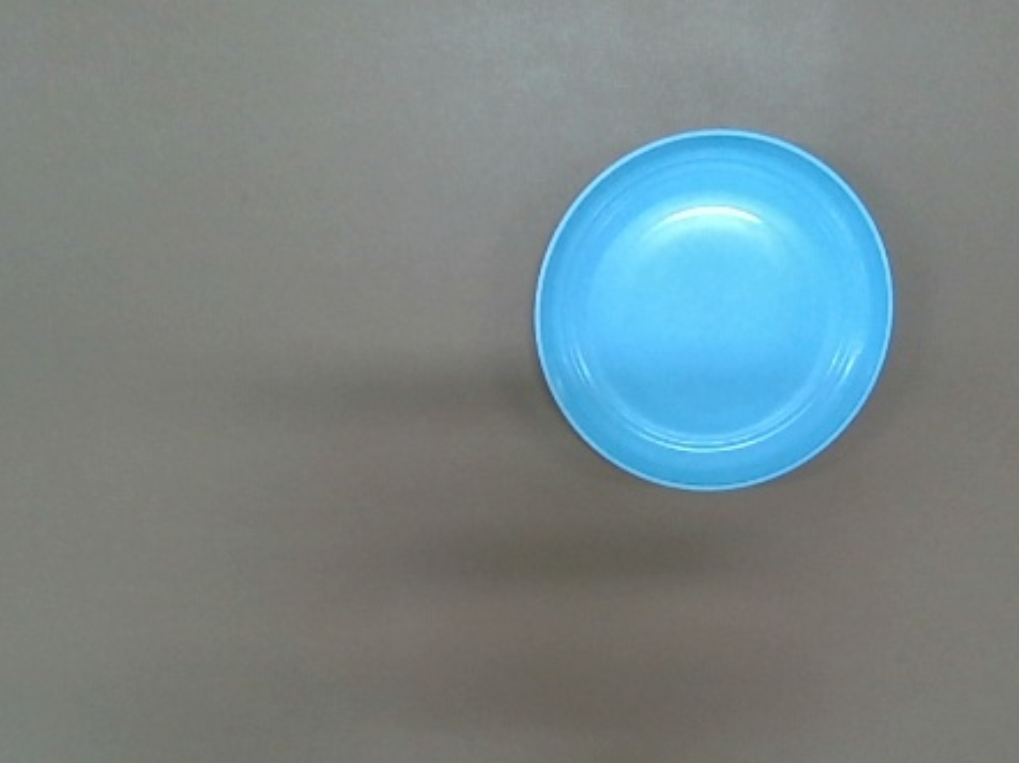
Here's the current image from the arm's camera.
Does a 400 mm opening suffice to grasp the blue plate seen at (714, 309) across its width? yes
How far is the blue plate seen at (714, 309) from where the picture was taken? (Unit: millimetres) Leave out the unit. 508
